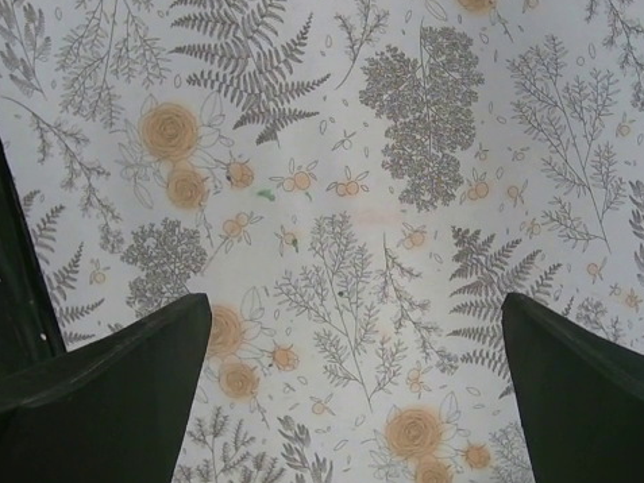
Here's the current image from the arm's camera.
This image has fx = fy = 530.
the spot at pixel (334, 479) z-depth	415 mm
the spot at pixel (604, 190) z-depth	386 mm
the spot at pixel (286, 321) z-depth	398 mm
